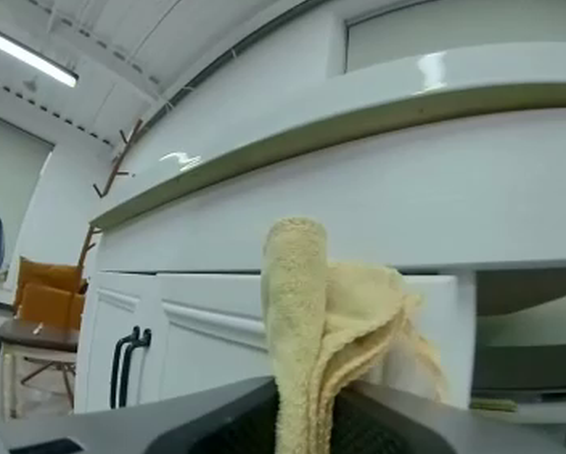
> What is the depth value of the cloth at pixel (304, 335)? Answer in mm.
87 mm
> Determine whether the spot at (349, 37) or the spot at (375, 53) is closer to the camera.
the spot at (375, 53)
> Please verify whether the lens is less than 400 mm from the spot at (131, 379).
yes
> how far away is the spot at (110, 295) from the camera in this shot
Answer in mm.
355 mm
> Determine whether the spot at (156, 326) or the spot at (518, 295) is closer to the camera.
the spot at (518, 295)
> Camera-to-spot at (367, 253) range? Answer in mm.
126 mm
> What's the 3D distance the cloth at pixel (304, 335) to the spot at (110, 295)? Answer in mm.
406 mm
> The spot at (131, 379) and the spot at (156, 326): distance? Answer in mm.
91 mm
